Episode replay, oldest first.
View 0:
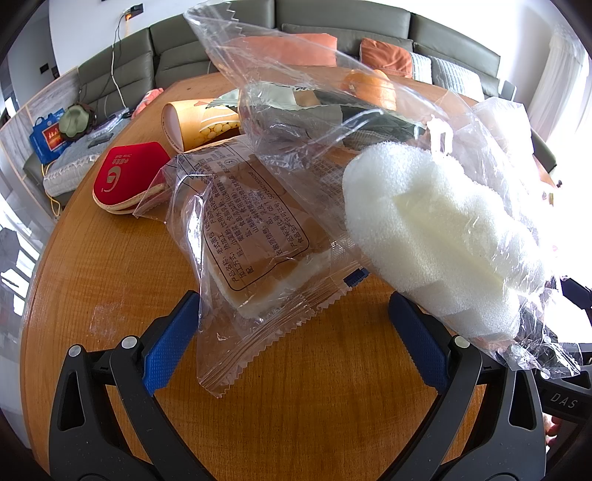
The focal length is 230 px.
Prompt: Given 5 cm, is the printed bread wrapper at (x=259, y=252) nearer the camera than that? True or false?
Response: False.

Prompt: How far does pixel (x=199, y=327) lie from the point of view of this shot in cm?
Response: About 9.5 cm.

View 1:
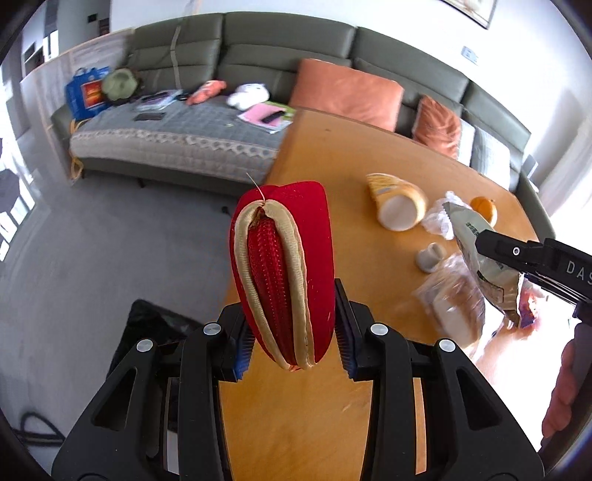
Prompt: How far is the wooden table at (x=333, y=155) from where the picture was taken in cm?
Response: About 35.2 cm.

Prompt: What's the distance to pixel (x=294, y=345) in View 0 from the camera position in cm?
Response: About 9.7 cm.

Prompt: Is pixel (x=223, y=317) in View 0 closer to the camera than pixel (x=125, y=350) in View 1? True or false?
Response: True.

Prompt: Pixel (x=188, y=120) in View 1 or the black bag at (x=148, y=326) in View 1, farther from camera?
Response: Pixel (x=188, y=120) in View 1.

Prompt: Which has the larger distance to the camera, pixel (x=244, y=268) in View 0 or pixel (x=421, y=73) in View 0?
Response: Pixel (x=421, y=73) in View 0.

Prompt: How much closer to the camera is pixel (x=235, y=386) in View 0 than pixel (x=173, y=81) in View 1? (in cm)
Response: 91.7 cm.

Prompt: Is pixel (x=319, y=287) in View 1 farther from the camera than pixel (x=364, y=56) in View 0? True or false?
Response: False.

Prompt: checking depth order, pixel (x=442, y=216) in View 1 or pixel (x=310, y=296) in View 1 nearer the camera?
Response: Pixel (x=310, y=296) in View 1.

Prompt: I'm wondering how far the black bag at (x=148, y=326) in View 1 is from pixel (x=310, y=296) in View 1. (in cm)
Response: About 75.1 cm.

